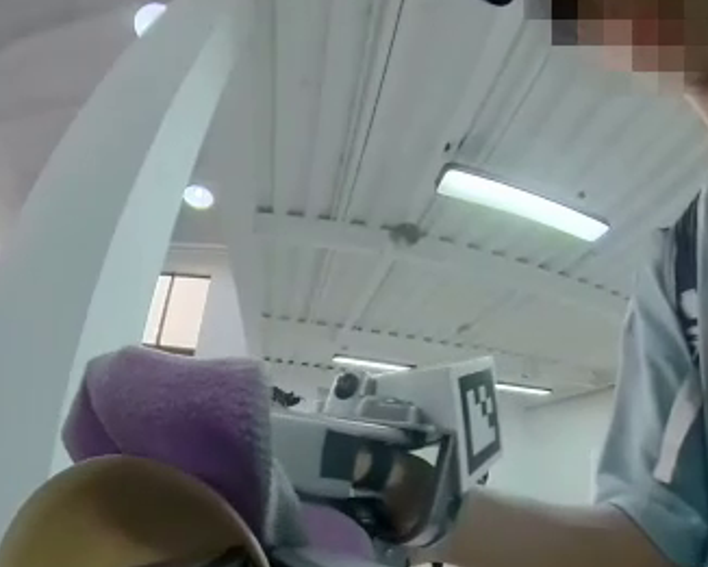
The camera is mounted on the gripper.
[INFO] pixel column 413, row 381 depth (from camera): 0.2 meters
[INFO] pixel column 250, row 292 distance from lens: 3.2 meters
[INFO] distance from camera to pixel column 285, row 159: 2.1 meters
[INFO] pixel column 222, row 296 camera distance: 5.6 meters
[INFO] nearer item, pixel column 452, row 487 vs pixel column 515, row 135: pixel column 452, row 487
